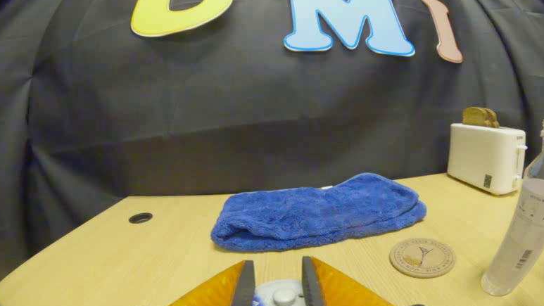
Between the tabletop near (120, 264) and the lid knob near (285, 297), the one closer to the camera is the lid knob.
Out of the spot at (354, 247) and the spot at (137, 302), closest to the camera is the spot at (137, 302).
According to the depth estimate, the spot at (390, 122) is 56.0cm from the camera.
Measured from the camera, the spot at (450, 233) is 26.7cm away.
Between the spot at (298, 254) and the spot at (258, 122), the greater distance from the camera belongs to the spot at (258, 122).
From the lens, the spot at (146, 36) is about 47.0cm away.
